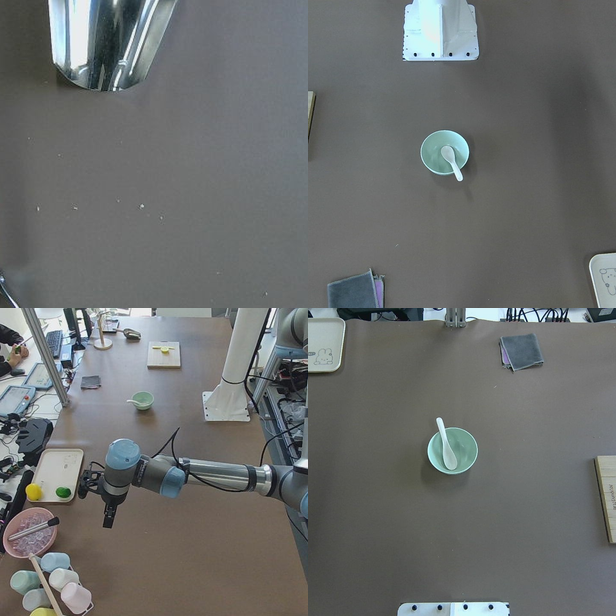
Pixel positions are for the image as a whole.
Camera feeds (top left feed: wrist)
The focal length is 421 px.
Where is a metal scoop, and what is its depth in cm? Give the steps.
Location: (117, 5)
Edge pixels: (48, 16), (171, 16)
Apparent span = 171 − 48 = 123 px
Real span ≈ 8.7 cm
Depth = focal length × real span ÷ apparent span = 421 × 8.7 ÷ 123 = 29.8 cm
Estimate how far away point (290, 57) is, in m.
0.319
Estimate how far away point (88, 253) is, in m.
0.329
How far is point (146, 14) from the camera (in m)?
0.295
